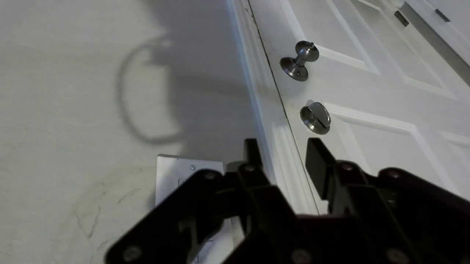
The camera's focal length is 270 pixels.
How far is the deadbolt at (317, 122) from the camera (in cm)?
47.5
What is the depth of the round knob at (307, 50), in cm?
51.8
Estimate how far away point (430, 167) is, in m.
0.577
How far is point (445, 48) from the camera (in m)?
1.292
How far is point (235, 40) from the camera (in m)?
0.521
